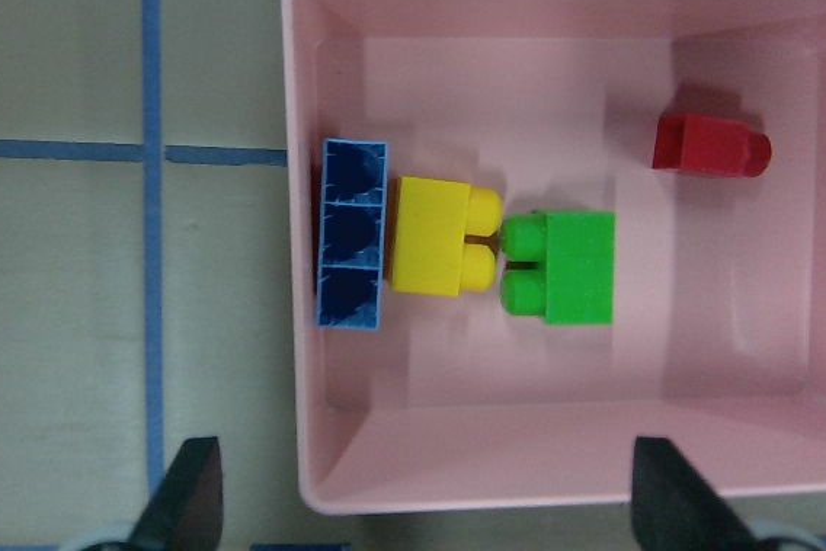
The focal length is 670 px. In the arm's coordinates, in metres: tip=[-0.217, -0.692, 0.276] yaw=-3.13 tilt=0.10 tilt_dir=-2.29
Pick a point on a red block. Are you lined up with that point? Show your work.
Red block: at (700, 144)
Where the gripper would land: (379, 296)
Gap right in the picture ≈ 0.191 m
Gap up in the picture ≈ 0.081 m
Picture right, in the arm's axes = (cos(yaw), sin(yaw)) = (cos(-3.13), sin(-3.13)) = (-1.000, -0.012)
Picture up, in the arm's axes = (-sin(yaw), cos(yaw)) = (0.012, -1.000)
Move = gap right × picture right + gap up × picture up = 0.191 × (-1.000, -0.012) + 0.081 × (0.012, -1.000) = (-0.190, -0.083) m
Goal = tip + move = (-0.217, -0.692) + (-0.190, -0.083) = (-0.407, -0.775) m
Distance to move = √((-0.190)² + (-0.083)²) = 0.207 m
Lined up (within 0.02 m)? 0.207 ≥ 0.02, so no
